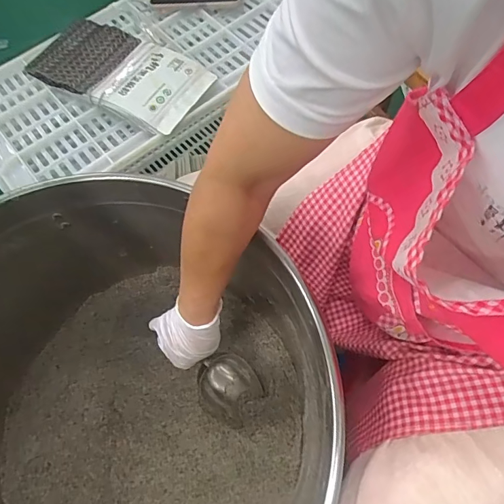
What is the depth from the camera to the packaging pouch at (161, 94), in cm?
64.9
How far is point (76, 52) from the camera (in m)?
0.689
